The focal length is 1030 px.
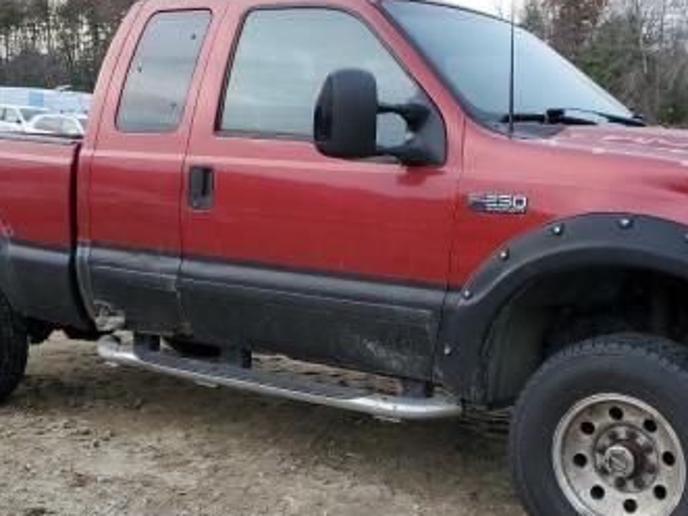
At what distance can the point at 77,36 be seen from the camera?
191 feet

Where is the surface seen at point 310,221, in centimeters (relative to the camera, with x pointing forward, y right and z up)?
(411, -13, 14)

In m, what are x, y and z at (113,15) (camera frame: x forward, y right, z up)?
(54.89, -11.91, 12.51)

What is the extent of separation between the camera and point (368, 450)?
15.8 ft

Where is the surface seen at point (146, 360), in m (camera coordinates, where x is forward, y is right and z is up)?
(4.79, -0.91, -0.47)

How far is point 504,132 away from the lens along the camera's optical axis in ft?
12.3

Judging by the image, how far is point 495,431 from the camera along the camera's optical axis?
16.7ft

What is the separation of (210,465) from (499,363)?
1518mm

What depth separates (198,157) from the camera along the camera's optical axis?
4465 millimetres

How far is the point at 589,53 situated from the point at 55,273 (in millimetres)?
23608

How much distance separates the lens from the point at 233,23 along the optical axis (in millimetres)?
4568

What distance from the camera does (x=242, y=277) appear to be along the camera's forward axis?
4362 mm

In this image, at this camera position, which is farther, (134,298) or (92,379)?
(92,379)

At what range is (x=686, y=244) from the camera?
3.25 m

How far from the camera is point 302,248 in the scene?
164 inches

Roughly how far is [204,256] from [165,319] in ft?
1.35

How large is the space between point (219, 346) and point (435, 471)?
3.67 ft

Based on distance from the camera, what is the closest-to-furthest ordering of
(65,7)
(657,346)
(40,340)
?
1. (657,346)
2. (40,340)
3. (65,7)

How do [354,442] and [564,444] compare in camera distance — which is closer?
[564,444]

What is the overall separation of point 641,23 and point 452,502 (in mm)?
25964

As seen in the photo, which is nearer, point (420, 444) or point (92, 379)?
point (420, 444)

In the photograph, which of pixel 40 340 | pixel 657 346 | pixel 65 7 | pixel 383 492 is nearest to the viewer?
pixel 657 346

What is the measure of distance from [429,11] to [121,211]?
1628 millimetres
